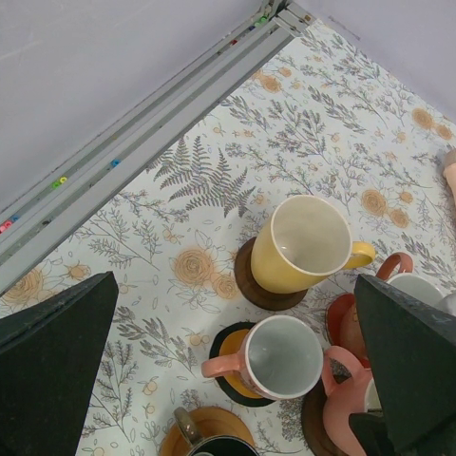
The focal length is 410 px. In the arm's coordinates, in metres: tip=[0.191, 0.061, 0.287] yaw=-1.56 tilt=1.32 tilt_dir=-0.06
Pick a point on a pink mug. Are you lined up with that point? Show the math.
Pink mug: pixel (275, 361)
Going straight down, the gripper lands at: (160, 368)
Gap right in the image ≈ 0.112 m
Gap up in the image ≈ 0.008 m
Image right, in the arm's axes = (cos(yaw), sin(yaw)) = (cos(-1.56), sin(-1.56)) = (0.011, -1.000)
Image up, in the arm's axes = (-sin(yaw), cos(yaw)) = (1.000, 0.011)
Move = gap right * image right + gap up * image up = 0.112 * (0.011, -1.000) + 0.008 * (1.000, 0.011) = (0.009, -0.112) m
New position = tip + move = (0.191, 0.061) + (0.009, -0.112) = (0.200, -0.051) m
Length of the move = sqrt(0.009^2 + (-0.112)^2) = 0.112 m
Lined up (within 0.02 m)? 0.112 >= 0.02, so no
